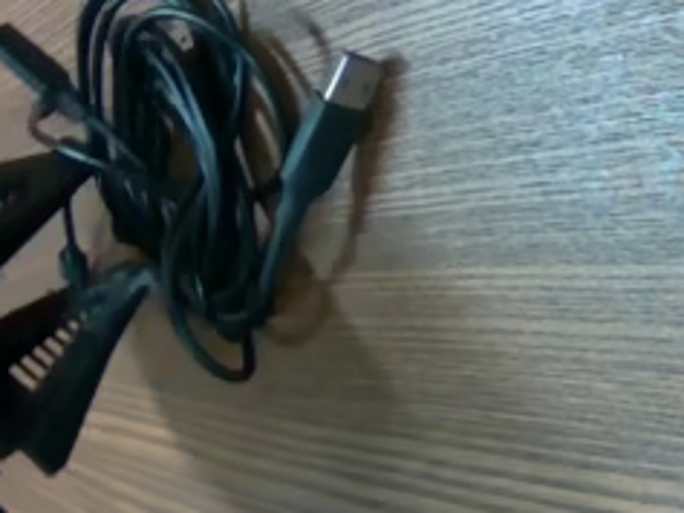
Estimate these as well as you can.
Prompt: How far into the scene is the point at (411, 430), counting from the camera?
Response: 253 mm.

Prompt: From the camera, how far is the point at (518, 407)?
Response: 219 mm.

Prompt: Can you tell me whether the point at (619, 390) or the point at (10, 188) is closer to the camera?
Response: The point at (619, 390).

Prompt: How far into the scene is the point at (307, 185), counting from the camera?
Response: 265 mm.

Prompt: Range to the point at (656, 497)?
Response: 188 mm.

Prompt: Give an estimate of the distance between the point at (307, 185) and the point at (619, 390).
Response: 109 mm.

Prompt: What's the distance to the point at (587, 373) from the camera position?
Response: 200 mm.

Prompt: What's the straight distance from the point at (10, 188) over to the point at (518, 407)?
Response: 181 mm.

